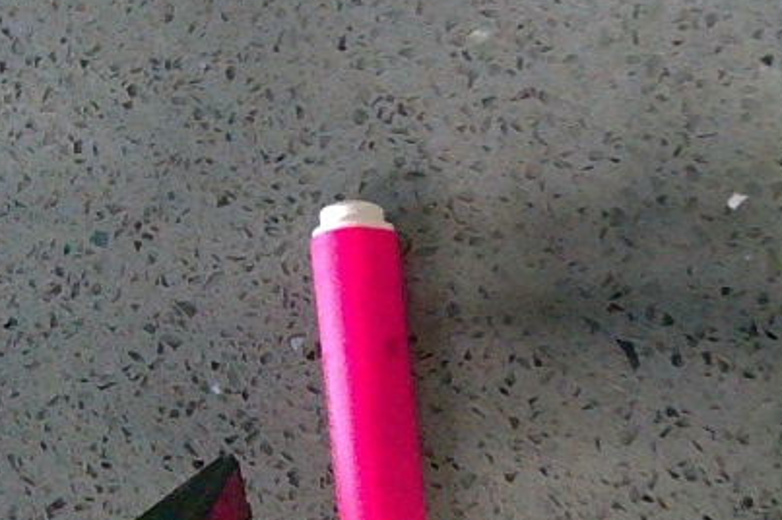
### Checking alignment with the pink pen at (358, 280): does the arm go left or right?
left

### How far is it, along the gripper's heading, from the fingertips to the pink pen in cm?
4 cm

